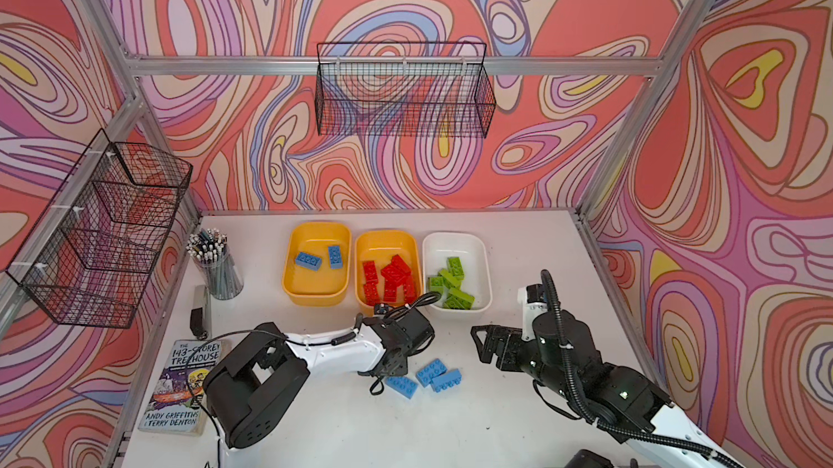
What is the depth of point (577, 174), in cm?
120.3
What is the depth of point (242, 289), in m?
1.058
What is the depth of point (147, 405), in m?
0.849
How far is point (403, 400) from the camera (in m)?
0.877
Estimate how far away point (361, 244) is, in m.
1.095
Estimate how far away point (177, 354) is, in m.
0.919
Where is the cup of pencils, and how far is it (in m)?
(208, 249), 0.915 m
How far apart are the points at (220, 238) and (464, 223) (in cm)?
69.3
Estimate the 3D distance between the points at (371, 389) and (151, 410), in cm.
46.2
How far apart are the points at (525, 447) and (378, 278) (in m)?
0.501
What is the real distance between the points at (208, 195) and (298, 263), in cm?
38.6
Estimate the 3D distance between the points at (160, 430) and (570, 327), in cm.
77.7
